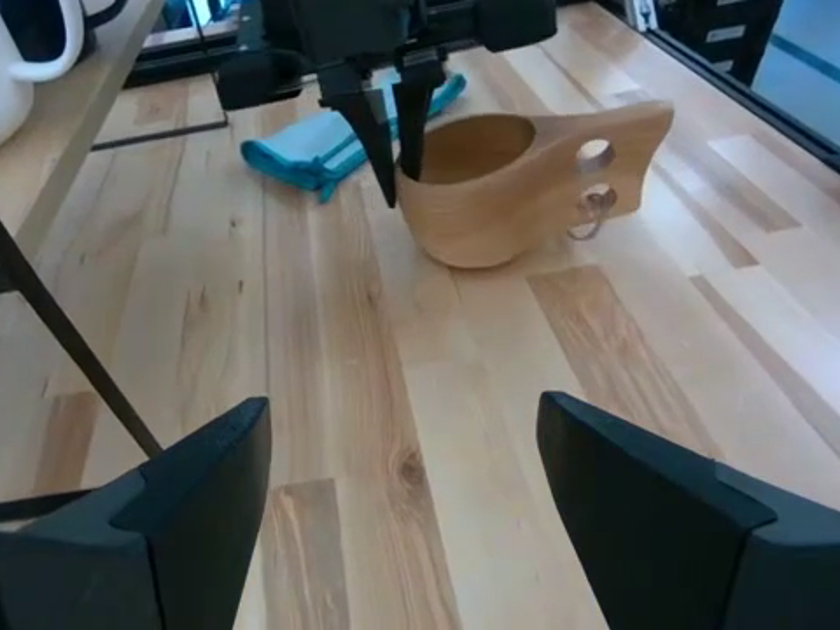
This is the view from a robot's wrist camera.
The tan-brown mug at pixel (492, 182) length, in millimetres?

Judging from the image, the tan-brown mug at pixel (492, 182) is about 142 mm long.

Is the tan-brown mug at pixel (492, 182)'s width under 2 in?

Nope.

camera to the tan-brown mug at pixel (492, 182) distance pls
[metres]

The tan-brown mug at pixel (492, 182) has a depth from the camera of 0.311 m.

